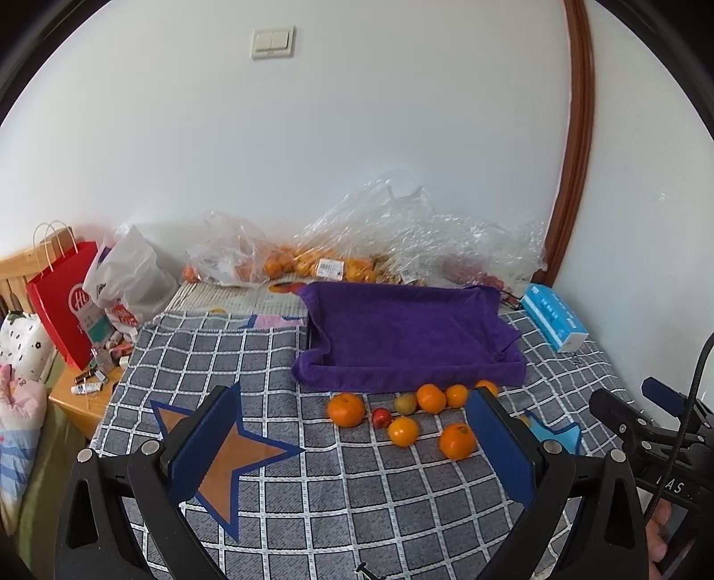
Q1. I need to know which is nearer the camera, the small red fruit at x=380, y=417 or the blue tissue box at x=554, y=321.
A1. small red fruit

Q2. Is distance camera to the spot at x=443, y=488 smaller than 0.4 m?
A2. Yes

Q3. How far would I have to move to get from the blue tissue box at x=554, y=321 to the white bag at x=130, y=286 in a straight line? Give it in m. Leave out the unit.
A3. 0.87

